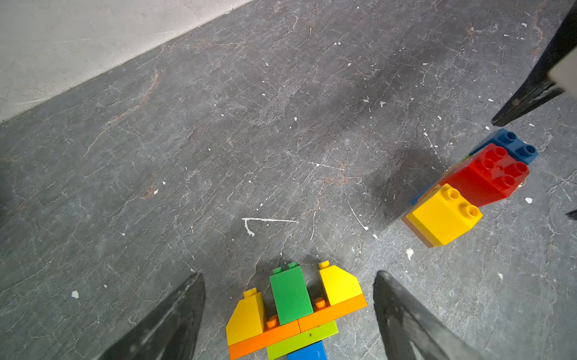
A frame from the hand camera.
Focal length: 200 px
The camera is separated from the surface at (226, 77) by 34.0 centimetres.
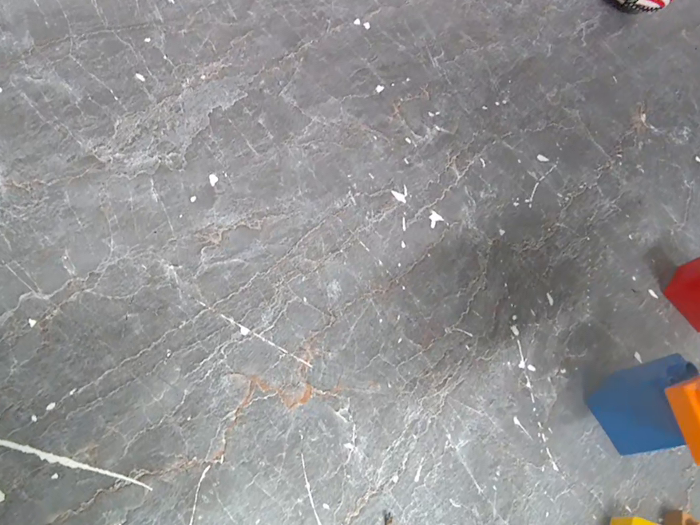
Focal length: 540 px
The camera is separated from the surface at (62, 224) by 22.2 centimetres.
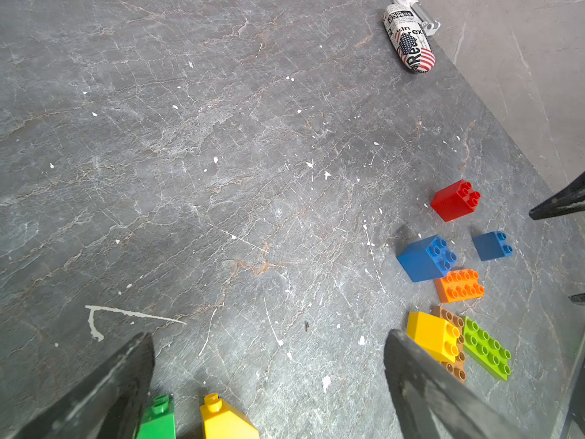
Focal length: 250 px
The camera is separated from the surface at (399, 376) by 9.3 centimetres.
